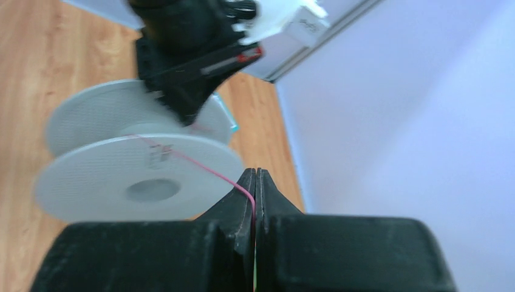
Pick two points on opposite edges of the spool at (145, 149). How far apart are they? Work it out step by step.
Actual size: about 18.1 cm
Opposite edges: (51, 151), (230, 149)
Size in the image = sqrt((230 - 51)^2 + (151 - 149)^2) = 179 px
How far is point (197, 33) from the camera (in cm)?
18.2
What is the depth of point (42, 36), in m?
0.47
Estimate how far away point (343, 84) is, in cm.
76.0
